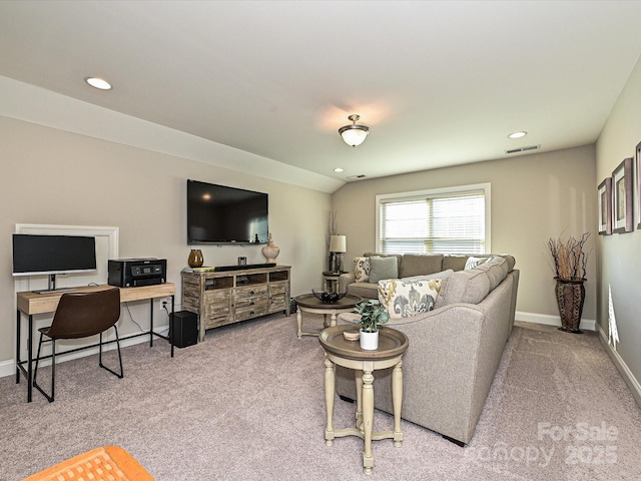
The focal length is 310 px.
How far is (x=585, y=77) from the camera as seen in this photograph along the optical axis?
2.46 metres

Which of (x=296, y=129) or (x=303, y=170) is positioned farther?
(x=303, y=170)

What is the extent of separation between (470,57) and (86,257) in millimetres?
3645

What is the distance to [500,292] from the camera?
92.5 inches

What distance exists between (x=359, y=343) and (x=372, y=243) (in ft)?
14.6

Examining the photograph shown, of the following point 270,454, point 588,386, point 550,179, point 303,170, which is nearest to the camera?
point 270,454

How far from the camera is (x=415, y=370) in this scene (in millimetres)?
1910

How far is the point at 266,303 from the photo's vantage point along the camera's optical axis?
4.53m

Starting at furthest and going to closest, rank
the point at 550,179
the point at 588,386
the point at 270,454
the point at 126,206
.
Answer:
the point at 550,179, the point at 126,206, the point at 588,386, the point at 270,454

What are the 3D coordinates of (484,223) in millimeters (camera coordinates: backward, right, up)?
(-4922, 2563, 259)

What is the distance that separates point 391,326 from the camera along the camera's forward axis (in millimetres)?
2008

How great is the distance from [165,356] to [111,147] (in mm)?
2306

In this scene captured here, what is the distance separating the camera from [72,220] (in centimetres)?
313

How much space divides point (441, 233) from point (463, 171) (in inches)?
42.0

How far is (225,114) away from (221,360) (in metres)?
2.45

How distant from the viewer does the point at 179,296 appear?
13.2 feet

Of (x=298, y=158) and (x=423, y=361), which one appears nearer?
(x=423, y=361)

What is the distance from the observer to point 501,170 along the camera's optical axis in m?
4.79

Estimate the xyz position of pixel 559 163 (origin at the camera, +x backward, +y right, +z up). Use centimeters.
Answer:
(-434, 330, 106)

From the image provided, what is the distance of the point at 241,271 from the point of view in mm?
4219

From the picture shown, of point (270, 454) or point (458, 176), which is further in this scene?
point (458, 176)

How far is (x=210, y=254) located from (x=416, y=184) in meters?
3.66

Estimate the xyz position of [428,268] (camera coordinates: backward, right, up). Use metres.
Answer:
(-4.90, 1.68, -0.43)
